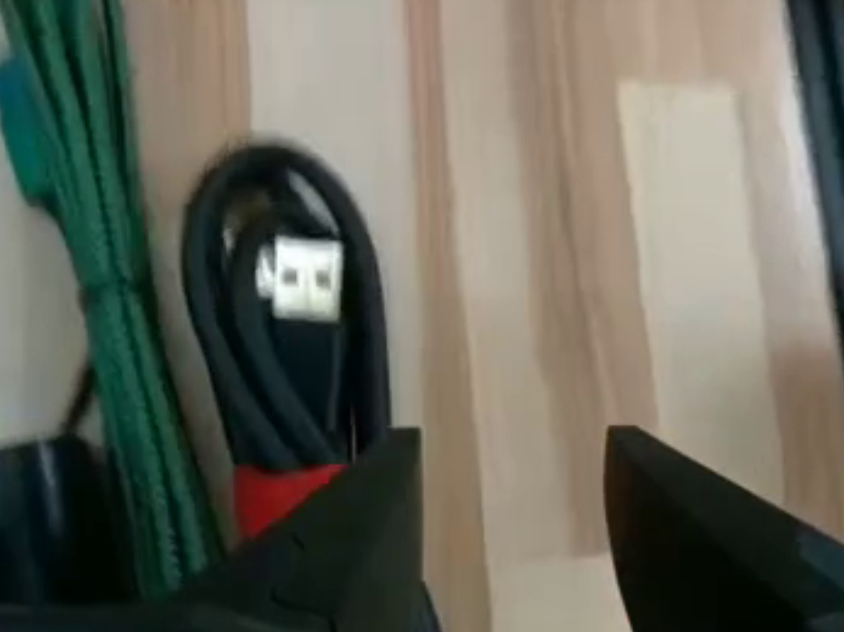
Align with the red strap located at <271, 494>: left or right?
Left.
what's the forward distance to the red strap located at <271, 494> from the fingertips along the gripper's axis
About 18 mm.
